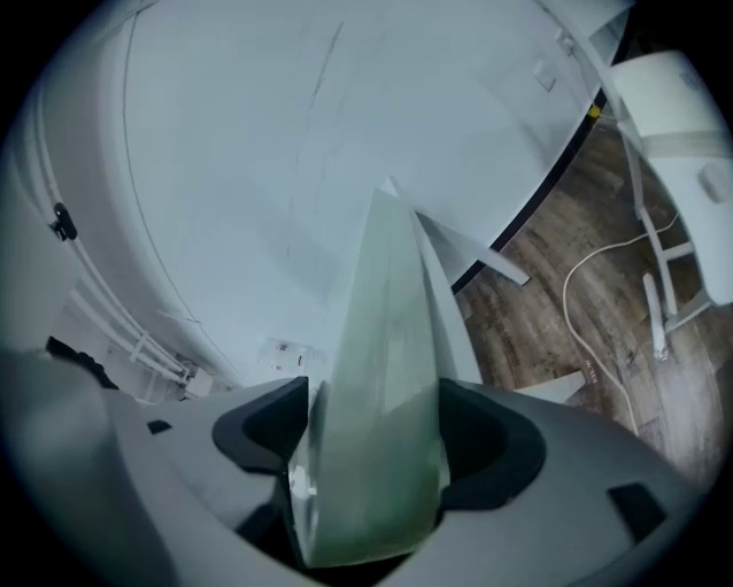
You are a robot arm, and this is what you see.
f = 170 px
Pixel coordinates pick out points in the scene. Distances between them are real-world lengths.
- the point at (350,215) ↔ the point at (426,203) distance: 31.5cm
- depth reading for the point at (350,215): 68.0cm
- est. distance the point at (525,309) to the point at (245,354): 285.9cm
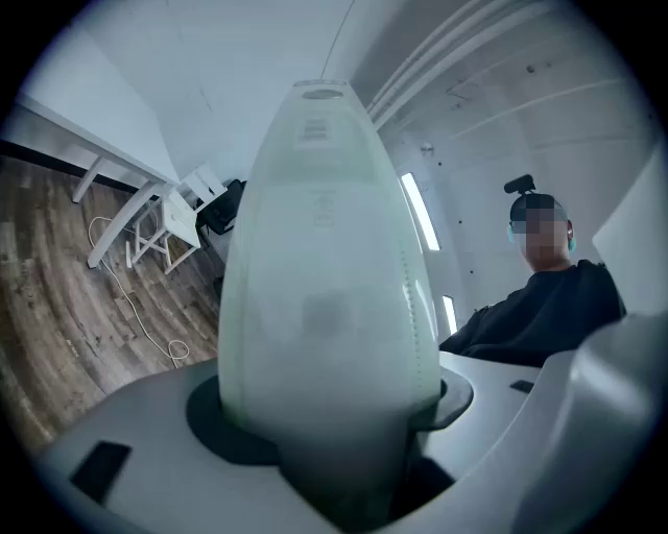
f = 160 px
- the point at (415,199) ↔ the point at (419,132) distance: 111.1cm
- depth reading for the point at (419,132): 172.0cm
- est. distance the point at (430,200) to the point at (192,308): 342.7cm
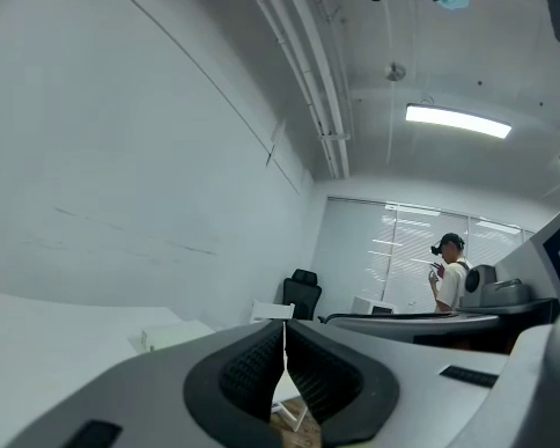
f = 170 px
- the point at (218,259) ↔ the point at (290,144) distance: 143.2cm
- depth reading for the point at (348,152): 237.6cm
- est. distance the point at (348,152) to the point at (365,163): 30.2cm
